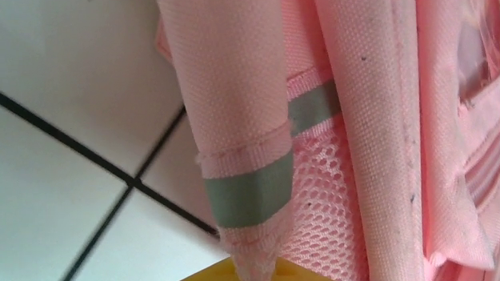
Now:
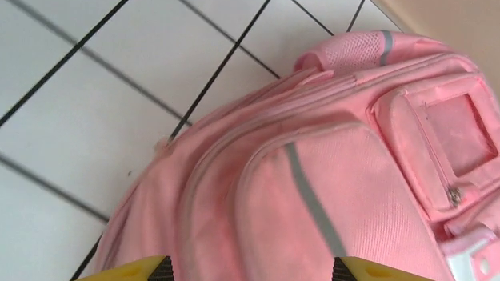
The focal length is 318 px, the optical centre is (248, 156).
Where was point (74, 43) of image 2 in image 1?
out of view
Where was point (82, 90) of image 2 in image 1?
out of view
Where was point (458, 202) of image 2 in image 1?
out of view
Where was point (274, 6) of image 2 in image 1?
out of view
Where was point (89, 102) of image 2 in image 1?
out of view
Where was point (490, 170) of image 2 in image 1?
out of view
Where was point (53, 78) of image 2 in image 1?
out of view
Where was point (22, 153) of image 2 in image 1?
out of view
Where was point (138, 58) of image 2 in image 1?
out of view
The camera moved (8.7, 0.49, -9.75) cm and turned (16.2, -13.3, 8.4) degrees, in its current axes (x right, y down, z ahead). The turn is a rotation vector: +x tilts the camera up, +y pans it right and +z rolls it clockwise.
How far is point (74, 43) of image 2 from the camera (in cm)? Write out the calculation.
Match in image 1: out of view, so can't triangulate
Depth by eye ≈ 24.6 cm
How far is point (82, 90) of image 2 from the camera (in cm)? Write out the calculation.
Match in image 1: out of view, so can't triangulate
Depth by eye ≈ 24.1 cm
